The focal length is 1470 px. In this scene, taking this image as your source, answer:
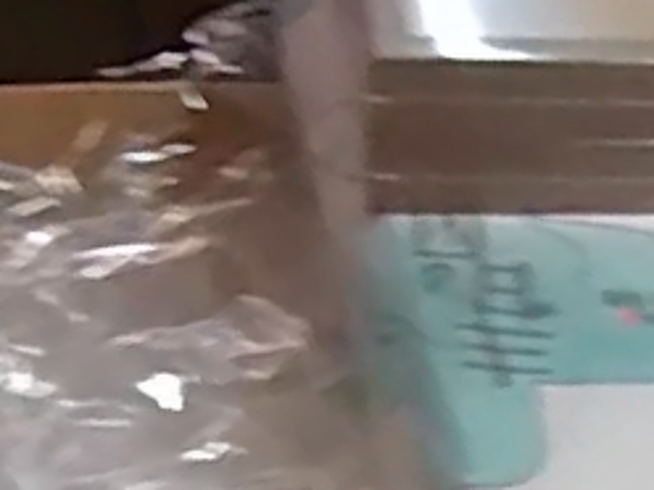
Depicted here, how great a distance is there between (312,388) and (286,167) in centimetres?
12.1

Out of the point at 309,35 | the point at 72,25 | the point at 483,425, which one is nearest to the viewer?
the point at 483,425

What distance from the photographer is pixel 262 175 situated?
31.93 inches

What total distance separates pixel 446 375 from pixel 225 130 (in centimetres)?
32.1

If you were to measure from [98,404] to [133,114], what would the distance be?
196mm

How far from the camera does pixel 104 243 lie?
82.1cm

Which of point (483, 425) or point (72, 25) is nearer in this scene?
point (483, 425)

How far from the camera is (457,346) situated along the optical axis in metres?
0.630

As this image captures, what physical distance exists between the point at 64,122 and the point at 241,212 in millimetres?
147

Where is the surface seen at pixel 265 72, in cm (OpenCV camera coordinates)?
(-3.7, -10.5, 90.7)

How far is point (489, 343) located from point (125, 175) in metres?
0.303

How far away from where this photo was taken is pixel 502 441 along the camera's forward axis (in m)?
0.599

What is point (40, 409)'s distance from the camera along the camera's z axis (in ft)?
2.497

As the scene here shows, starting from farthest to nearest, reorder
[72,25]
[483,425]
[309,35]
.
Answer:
1. [72,25]
2. [309,35]
3. [483,425]

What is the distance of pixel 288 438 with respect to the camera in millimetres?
744

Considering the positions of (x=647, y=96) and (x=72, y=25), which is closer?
(x=647, y=96)

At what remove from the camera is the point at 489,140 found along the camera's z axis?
676 mm

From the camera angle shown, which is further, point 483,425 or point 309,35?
point 309,35

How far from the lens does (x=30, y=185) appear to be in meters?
0.906

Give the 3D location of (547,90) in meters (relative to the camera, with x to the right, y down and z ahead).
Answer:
(0.099, -0.069, 0.657)

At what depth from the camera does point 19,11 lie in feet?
4.723

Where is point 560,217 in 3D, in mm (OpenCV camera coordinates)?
(113, -13, 707)

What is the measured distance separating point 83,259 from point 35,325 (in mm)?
43
